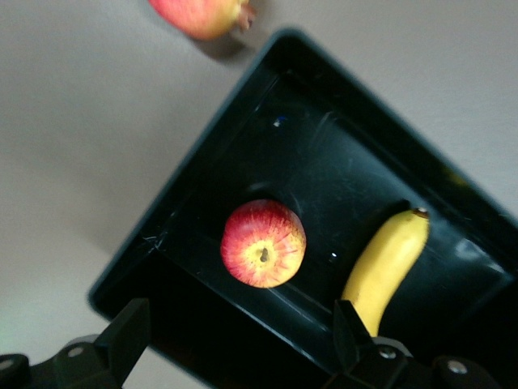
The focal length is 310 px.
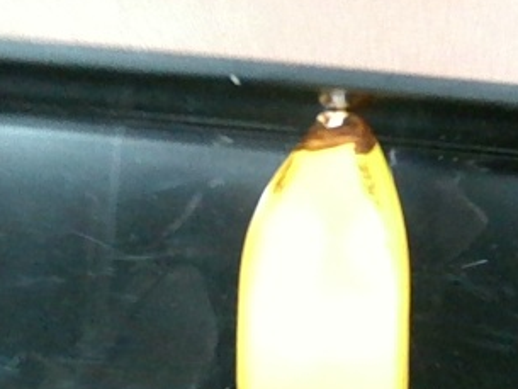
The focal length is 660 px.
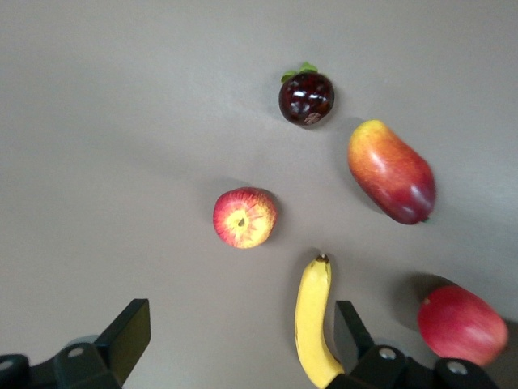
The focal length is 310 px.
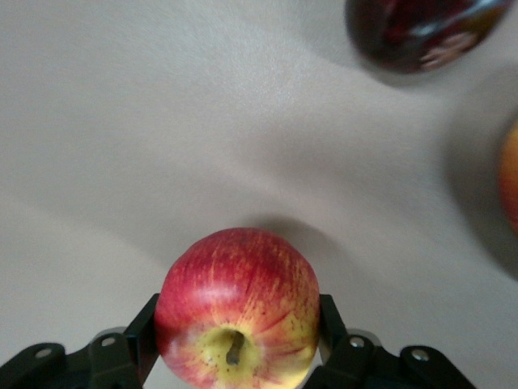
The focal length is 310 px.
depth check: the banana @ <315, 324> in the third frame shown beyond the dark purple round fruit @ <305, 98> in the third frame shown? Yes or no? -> Yes
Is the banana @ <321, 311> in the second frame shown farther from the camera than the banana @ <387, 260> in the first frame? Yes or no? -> No
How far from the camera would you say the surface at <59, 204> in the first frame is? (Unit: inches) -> 12.8 inches
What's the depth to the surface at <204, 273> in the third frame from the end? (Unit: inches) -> 8.6 inches
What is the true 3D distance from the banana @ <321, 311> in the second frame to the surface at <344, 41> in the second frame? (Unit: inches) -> 4.3 inches
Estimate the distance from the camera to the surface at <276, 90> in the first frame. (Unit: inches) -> 10.9 inches
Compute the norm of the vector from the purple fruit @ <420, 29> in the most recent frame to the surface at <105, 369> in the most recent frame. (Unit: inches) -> 6.1 inches
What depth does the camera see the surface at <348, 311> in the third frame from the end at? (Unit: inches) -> 5.3 inches
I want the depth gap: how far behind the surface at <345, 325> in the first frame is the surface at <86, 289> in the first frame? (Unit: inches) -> 8.8 inches
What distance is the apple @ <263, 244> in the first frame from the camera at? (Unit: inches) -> 9.7 inches
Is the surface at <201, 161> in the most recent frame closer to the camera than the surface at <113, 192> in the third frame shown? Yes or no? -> Yes
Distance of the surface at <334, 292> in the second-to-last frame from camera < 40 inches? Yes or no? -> Yes
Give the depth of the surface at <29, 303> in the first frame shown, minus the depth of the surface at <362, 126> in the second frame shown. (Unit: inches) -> 8.7 inches
